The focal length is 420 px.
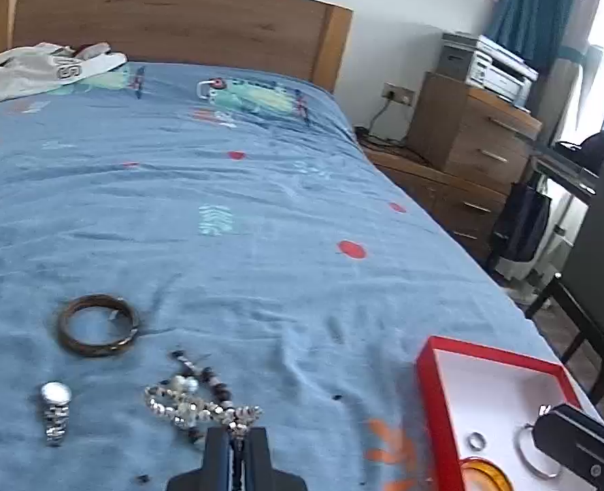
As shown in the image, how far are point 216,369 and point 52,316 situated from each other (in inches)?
6.38

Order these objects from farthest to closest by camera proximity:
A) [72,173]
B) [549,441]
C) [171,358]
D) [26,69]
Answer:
[26,69], [72,173], [171,358], [549,441]

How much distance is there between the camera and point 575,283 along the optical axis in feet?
3.467

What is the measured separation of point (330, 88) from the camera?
182.9 cm

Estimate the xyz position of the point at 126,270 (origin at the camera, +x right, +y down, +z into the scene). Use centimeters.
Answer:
(-18.5, 2.2, 41.4)

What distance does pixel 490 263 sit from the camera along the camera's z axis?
2.066 m

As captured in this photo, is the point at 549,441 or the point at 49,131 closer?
the point at 549,441

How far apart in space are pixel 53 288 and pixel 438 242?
2.164ft

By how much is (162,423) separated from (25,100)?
3.961 ft

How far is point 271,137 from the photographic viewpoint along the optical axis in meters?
1.116

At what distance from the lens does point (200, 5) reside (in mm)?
1537

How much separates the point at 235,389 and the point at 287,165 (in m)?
0.652

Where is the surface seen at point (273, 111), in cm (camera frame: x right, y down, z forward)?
(-8.4, -45.5, 135.7)

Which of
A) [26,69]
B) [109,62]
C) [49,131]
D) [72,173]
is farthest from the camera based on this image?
[109,62]

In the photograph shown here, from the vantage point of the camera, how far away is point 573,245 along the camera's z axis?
1.085 m

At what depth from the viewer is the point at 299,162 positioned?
0.959m

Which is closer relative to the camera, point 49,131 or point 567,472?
point 567,472

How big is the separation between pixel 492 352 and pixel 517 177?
5.790 ft

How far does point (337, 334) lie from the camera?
428 millimetres

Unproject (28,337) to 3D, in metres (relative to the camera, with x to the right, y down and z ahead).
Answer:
(-0.233, 0.071, 0.296)

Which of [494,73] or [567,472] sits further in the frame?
[494,73]

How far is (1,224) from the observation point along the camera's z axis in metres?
0.429

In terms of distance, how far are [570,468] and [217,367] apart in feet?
0.919
